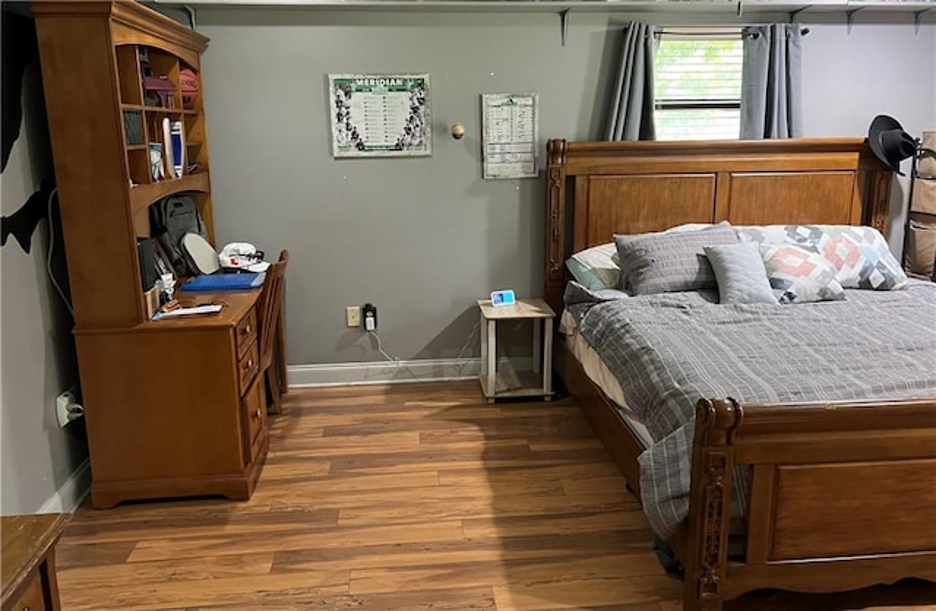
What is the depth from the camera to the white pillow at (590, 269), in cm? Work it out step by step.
Edge pixels: (566, 267), (620, 267)
Real size parallel to the image plane ≈ 27.7 cm
Size in the image = 620 − 566 = 54 px
Focal length ≈ 750 px
Distance = focal length × real size ÷ size in the image = 750 × 27.7 ÷ 54 = 384.7 cm
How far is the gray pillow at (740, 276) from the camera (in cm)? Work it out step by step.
Edge pixels: (704, 248), (777, 303)
Real size parallel to the image plane ≈ 42.0 cm
Size in the image = √((777 − 704)² + (303 − 248)²) = 91 px
Distance = focal length × real size ÷ size in the image = 750 × 42.0 ÷ 91 = 346.2 cm
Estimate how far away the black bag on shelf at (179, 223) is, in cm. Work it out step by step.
Edge pixels: (167, 196), (193, 274)
Real size parallel to the image plane ≈ 38.7 cm
Size in the image = √((193 − 167)² + (274 − 196)²) = 82 px
Distance = focal length × real size ÷ size in the image = 750 × 38.7 ÷ 82 = 354.0 cm
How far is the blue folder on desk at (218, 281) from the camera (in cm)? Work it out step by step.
Edge pixels: (182, 283), (263, 281)
Real size parallel to the image plane ≈ 36.7 cm
Size in the image = √((263 − 182)² + (283 − 281)²) = 81 px
Distance = focal length × real size ÷ size in the image = 750 × 36.7 ÷ 81 = 339.8 cm
